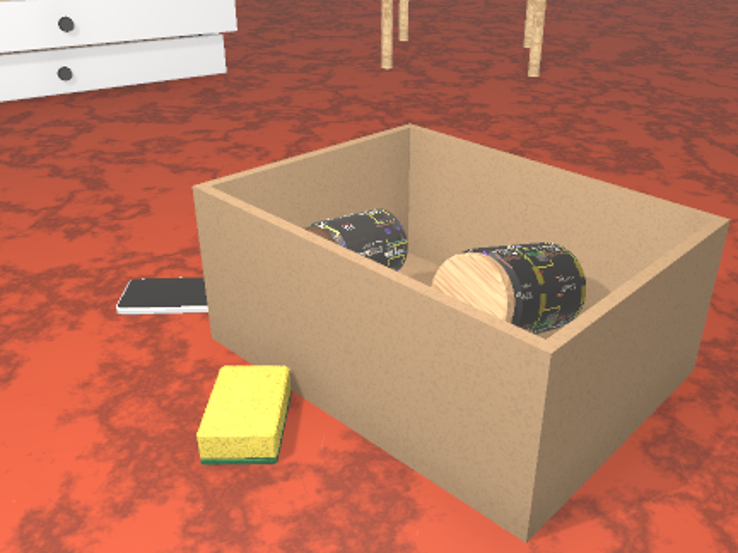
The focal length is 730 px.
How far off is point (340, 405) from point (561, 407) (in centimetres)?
22.4

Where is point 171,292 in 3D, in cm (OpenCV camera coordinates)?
(-22.1, 1.9, 85.9)

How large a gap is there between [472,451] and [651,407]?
21.4 cm

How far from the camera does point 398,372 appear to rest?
57.8 cm

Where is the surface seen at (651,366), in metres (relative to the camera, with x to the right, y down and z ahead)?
(0.245, 0.078, 0.615)

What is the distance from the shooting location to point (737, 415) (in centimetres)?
65.8

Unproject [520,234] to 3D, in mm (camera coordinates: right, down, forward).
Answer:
(170, -47, 811)

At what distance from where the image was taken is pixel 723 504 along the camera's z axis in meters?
0.56

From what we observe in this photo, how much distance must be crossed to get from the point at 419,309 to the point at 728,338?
43.3cm

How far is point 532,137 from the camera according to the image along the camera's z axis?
1402mm

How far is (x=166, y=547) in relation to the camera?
1.799 ft

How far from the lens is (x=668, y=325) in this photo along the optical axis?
0.61 meters

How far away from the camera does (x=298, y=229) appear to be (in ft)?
2.04

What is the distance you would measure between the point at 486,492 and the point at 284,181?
0.38 meters

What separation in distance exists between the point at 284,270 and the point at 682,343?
1.220 ft

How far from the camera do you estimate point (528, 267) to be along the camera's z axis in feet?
2.02

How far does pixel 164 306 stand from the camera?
0.83m
